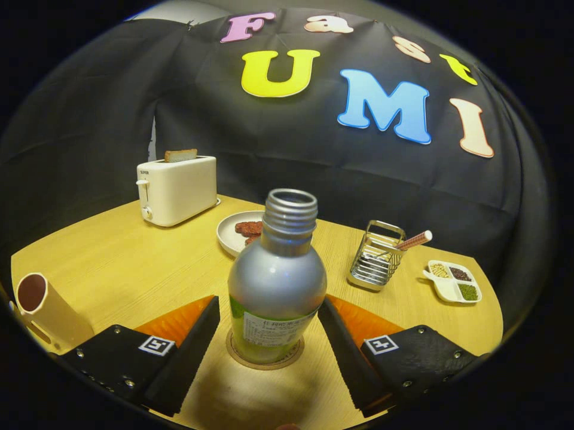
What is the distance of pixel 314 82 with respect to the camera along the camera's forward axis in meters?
0.513

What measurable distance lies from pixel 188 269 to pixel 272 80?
0.727 metres

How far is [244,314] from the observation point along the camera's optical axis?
0.099 metres

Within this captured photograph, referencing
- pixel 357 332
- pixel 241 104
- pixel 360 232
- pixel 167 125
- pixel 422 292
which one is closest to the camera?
pixel 357 332

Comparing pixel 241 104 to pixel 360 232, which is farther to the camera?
pixel 241 104

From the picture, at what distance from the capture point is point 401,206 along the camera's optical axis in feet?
1.789

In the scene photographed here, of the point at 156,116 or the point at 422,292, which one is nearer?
the point at 422,292

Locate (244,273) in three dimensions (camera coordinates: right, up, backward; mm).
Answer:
(-22, -35, -98)

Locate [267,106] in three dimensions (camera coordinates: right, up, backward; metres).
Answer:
(-0.060, 0.443, -0.592)

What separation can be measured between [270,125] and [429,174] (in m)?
0.556

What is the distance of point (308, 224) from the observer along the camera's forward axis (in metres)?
0.092

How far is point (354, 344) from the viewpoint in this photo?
7.4 centimetres

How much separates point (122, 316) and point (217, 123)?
782mm

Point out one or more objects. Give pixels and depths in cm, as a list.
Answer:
- bottle (276, 280): 9.2 cm
- coaster (262, 362): 14.3 cm

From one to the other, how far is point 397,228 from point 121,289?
503mm

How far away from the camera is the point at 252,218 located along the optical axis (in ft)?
1.578

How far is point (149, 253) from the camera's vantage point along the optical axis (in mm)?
317

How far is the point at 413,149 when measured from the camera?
18.96 inches
